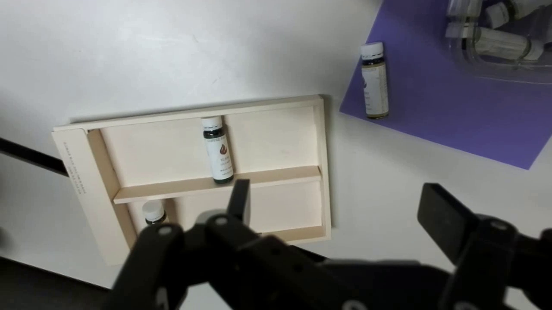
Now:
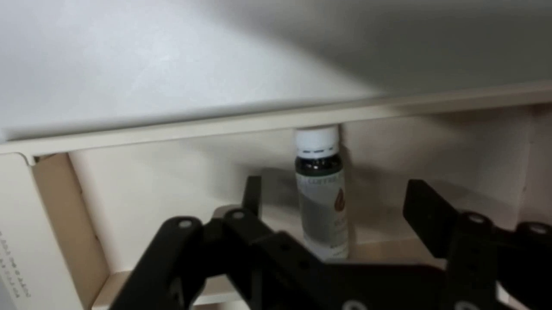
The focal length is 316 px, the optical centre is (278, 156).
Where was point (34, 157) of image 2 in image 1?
[87, 130]
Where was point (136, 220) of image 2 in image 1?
[132, 161]
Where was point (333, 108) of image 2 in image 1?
[217, 108]
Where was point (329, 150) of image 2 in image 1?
[215, 126]
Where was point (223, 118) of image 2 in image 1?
[170, 112]
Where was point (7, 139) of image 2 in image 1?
[70, 122]
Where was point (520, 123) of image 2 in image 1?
[309, 114]
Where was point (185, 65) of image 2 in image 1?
[152, 89]
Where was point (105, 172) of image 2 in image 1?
[116, 138]
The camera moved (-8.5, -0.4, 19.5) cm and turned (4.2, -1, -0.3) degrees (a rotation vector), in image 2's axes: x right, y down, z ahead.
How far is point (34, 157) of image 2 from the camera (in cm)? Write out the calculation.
Match in image 1: (87, 130)
Lens distortion: small
Corrected for the turn = (87, 130) rotated by (-4.2, 1, 0.3) degrees = (95, 152)
Shift in x = 95 - 34 = 61 px
Pixels from centre = 95 - 278 = -183 px
Depth = (focal length · move right - pixels from centre · move ahead) / shift = (316 · (-8.5) - (-183) · 19.5) / 61 = (-2686 - (-3568.5)) / 61 = 882.5 / 61 = 14.5 cm
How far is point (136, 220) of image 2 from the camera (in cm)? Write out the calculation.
Match in image 1: (132, 161)
Lens distortion: small
Corrected for the turn = (132, 161) rotated by (-4.2, 1, 0.3) degrees = (138, 183)
Shift in y = 183 - 220 = -37 px
Pixels from centre = 183 - 156 = 27 px
Depth = (focal length · move down - pixels from centre · move ahead) / shift = (316 · (-0.4) - 27 · 19.5) / (-37) = (-126.4 - 526.5) / (-37) = -652.9 / (-37) = 17.6 cm
